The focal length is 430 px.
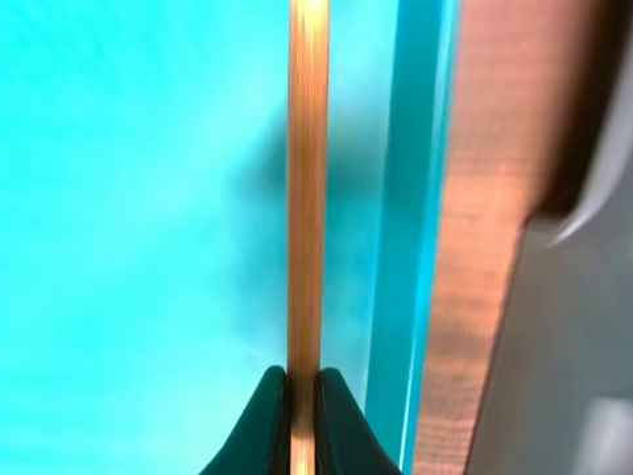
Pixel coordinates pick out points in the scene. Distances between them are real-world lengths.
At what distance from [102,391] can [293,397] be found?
0.12 metres

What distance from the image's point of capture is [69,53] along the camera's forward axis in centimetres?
14.3

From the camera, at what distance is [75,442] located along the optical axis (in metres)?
0.17

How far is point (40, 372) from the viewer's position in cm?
16.5

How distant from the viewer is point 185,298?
159 mm

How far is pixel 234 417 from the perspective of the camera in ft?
0.55

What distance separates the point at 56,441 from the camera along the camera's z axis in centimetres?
17.1

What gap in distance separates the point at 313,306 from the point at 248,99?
0.09 metres

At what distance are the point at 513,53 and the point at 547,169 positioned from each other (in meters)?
0.04

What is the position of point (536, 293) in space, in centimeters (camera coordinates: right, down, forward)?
(8.0, 2.0, 15.8)

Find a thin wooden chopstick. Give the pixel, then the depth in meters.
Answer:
(305,185), 0.084 meters

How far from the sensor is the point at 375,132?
5.76 inches

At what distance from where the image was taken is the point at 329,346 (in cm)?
16.1

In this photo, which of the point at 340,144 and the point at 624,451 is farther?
the point at 624,451

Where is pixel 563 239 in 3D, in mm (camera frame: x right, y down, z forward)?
(88, 1, 155)

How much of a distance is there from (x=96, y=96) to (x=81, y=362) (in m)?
0.10

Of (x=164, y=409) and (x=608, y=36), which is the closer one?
(x=608, y=36)
